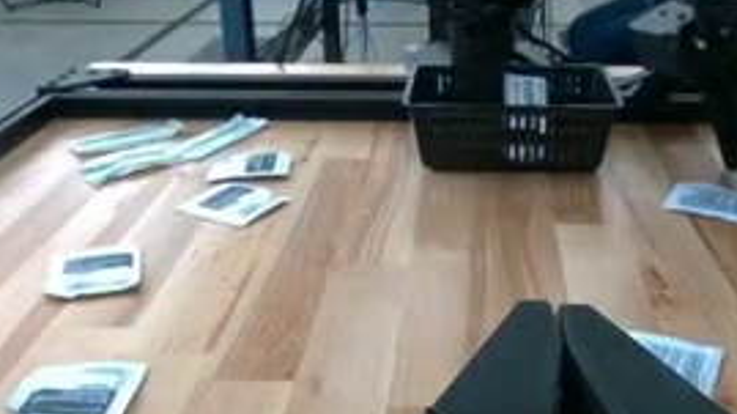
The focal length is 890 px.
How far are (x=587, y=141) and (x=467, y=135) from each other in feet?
0.284

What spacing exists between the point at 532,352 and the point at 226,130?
666mm

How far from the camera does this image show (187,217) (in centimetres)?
58.7

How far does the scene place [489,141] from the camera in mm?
632

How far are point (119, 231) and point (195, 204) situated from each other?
5.6cm

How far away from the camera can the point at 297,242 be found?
547mm

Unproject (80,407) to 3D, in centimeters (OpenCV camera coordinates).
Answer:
(-12.4, 8.8, 40.7)

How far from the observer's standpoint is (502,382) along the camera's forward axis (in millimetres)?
81

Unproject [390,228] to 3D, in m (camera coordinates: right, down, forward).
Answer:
(0.015, 0.014, 0.558)

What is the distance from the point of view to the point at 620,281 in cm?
48.5

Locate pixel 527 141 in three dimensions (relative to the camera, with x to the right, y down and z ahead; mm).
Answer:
(115, -47, 628)

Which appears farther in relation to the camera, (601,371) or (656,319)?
(656,319)

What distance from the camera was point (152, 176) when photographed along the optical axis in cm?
65.4

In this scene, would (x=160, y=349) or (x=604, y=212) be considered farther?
(x=604, y=212)

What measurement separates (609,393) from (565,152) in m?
0.568

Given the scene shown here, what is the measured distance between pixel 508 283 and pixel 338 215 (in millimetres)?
140

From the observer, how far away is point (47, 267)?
53.0 centimetres

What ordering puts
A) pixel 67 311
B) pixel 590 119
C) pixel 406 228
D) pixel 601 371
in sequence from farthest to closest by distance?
1. pixel 590 119
2. pixel 406 228
3. pixel 67 311
4. pixel 601 371

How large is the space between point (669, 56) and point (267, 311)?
0.301m

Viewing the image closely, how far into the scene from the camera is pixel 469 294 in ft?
1.578

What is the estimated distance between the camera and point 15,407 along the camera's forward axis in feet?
1.345

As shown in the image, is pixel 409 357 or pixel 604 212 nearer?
pixel 409 357

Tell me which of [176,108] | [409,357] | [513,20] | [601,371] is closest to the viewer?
[601,371]
